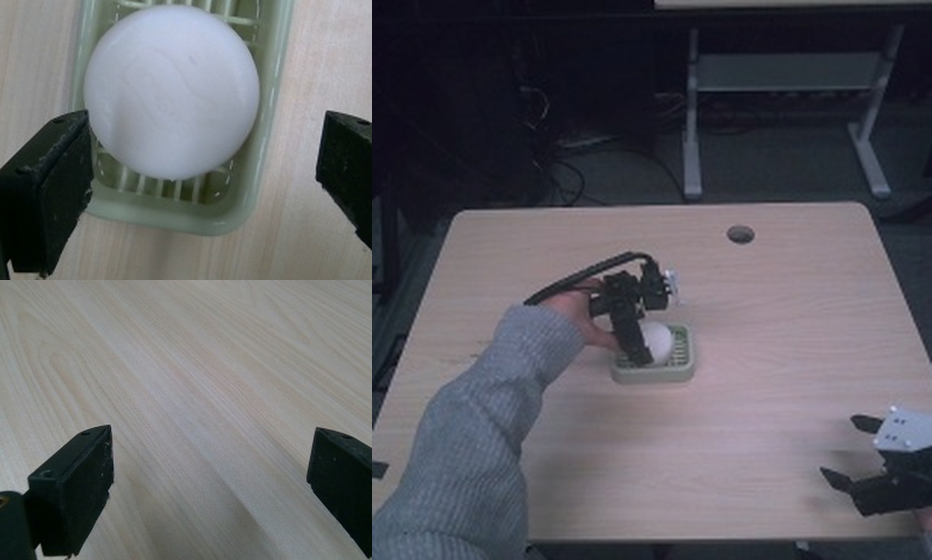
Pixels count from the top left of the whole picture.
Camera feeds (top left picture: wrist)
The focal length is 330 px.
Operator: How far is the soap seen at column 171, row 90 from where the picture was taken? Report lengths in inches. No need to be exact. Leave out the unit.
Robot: 5
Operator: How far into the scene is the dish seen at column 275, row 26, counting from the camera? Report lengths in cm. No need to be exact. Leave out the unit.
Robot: 13
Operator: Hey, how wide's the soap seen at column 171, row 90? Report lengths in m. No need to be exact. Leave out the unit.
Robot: 0.06
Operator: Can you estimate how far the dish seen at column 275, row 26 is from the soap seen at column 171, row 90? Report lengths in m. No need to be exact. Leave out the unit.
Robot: 0.05
